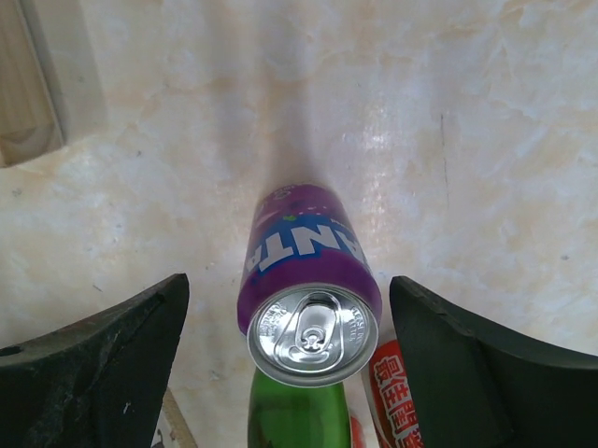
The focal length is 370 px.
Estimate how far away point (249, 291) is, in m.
0.15
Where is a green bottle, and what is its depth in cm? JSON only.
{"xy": [290, 417], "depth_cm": 21.5}
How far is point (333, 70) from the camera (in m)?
0.21
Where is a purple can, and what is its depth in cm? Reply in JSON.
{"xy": [310, 302], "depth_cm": 14.7}
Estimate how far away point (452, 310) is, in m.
0.10
